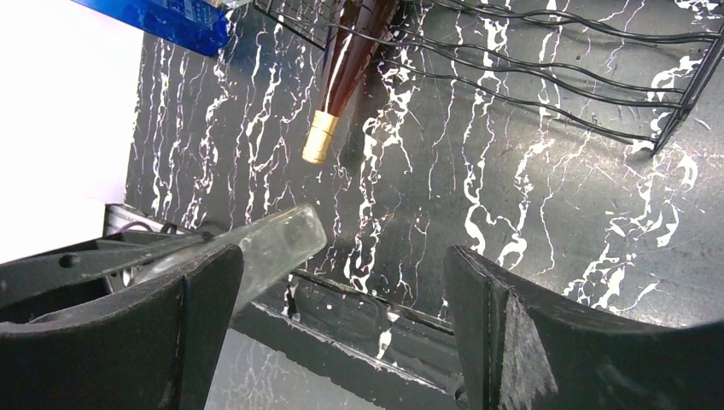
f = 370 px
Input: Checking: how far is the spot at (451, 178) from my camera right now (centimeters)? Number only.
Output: 40.8
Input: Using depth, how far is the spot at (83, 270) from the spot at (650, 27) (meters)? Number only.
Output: 0.468
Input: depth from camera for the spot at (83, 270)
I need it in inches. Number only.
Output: 8.5
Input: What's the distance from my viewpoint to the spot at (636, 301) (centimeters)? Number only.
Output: 31.9
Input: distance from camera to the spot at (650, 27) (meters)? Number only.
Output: 0.317
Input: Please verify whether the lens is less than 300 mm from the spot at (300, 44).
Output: No.
